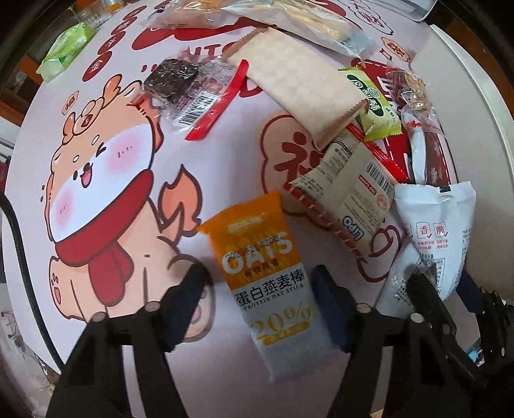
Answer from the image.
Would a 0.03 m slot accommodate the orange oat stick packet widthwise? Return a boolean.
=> False
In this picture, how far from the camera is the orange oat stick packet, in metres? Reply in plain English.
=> The camera is 0.104 m from the orange oat stick packet.
